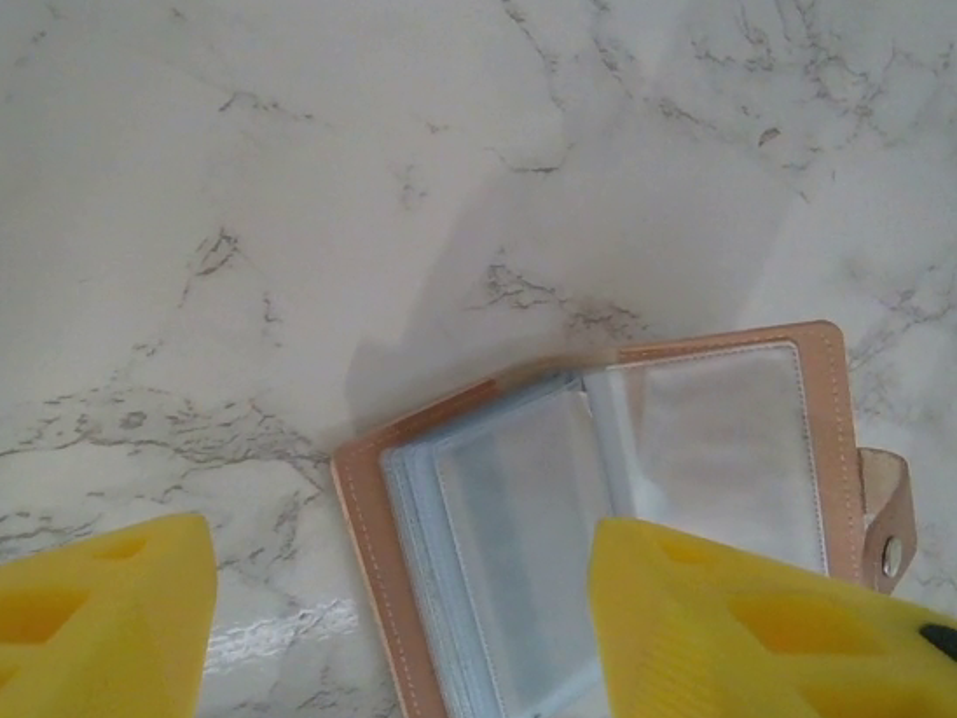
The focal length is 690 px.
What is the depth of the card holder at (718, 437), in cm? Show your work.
Real size ≈ 14.2 cm
Edge pixels: (373, 608), (851, 420)
Apparent size = sqrt((851 - 373)^2 + (608 - 420)^2) = 514 px
Distance from the camera = focal length * real size / apparent size = 690 * 14.2 / 514 = 19.1 cm
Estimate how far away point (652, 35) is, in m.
0.235
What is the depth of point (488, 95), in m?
0.204
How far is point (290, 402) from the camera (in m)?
0.180
